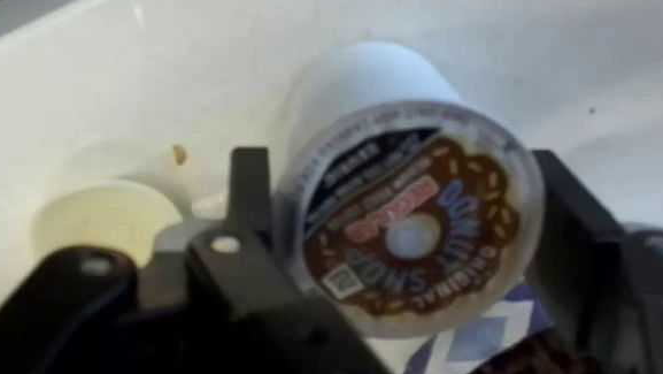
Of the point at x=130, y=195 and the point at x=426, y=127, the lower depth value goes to the point at x=426, y=127.
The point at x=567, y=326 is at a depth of 5.8 inches.
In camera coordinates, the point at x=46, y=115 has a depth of 7.3 inches.
